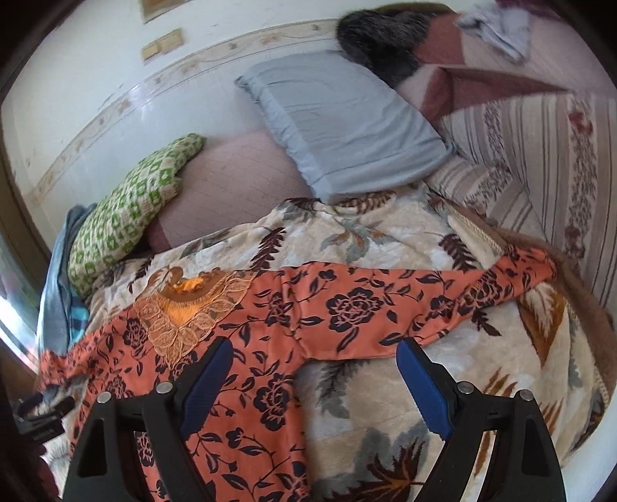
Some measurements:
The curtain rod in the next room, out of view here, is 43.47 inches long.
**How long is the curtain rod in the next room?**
43.47 inches

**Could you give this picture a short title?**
Floral garment spread on a bed

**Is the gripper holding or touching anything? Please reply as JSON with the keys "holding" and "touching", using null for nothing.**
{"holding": null, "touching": null}

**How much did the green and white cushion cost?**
Can't tell from the photo

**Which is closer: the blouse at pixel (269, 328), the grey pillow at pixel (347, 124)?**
The blouse

